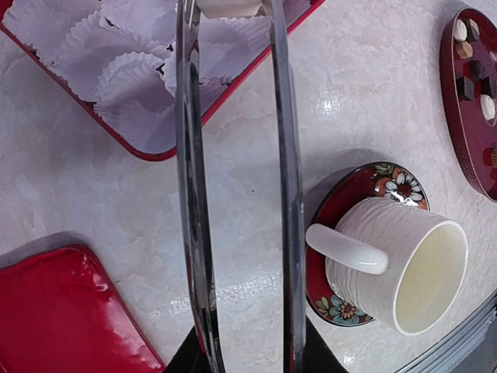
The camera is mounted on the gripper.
Prompt: find the forward offset of the red box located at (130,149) from the fingertips along the approach axis
Response: 2.6 inches.

Prompt: From the wrist camera view, how far is the chocolate located at (464,85) from the fingertips?
Response: 14.0 inches.

Prompt: How much do the fingers need to go left or right to get in line with the red box?
Response: 2.5 inches left.

Prompt: How far is the red box from the tool's pointing line, up or down, in the wrist camera image?
Response: 1.8 inches up.

